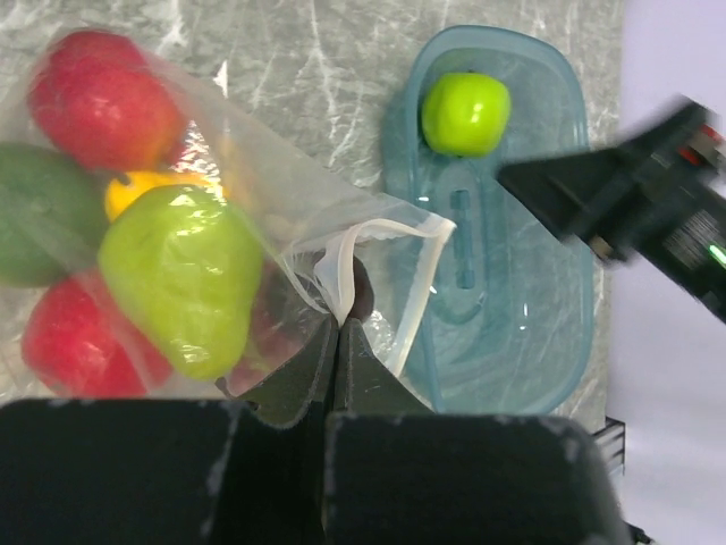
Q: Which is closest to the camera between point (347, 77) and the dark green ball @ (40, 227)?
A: dark green ball @ (40, 227)
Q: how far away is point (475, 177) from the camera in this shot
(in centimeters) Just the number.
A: 48.5
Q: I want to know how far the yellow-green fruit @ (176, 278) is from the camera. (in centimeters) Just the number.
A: 21.0
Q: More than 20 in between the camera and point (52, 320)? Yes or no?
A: No.
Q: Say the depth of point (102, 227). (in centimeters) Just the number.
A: 22.0
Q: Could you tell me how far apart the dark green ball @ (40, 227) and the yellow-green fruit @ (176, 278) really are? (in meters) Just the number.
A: 0.079
